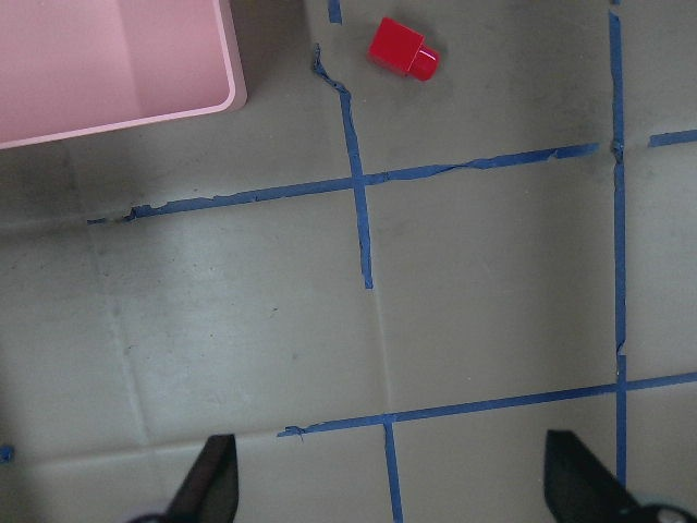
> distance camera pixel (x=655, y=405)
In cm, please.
Depth: 51.9cm.
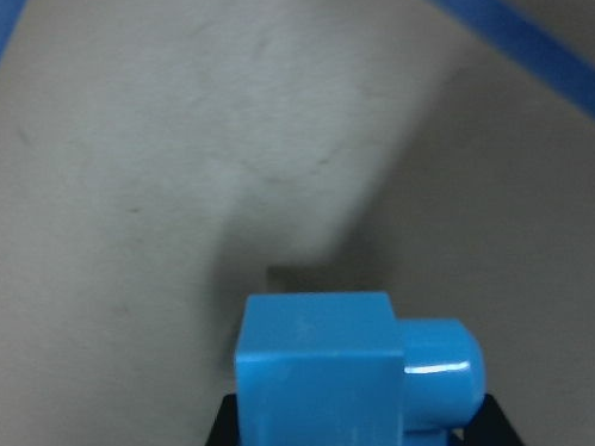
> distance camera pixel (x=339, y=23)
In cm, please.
Depth: 14.2cm.
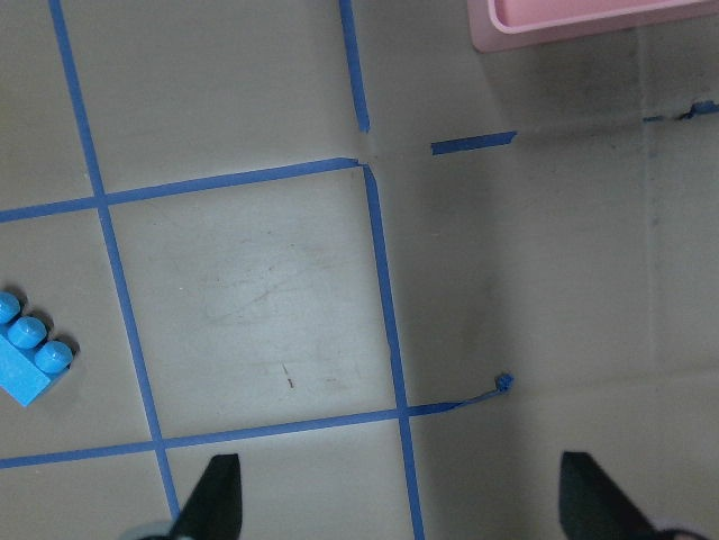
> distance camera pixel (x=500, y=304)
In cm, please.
Depth: 46.9cm.
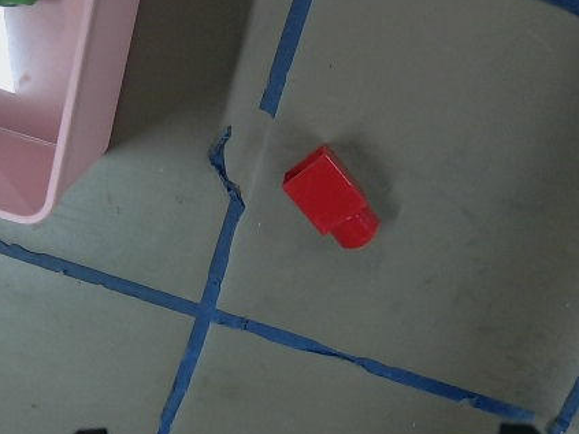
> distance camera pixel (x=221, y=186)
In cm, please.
Depth: 38.4cm.
